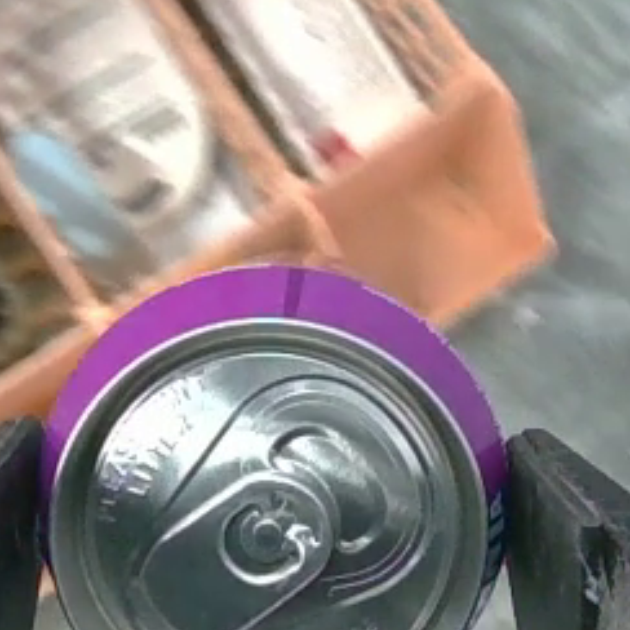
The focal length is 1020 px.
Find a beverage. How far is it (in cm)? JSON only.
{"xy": [272, 468], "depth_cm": 12.3}
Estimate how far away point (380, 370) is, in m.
0.126
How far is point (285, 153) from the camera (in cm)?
41.3
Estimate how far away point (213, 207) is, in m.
0.417
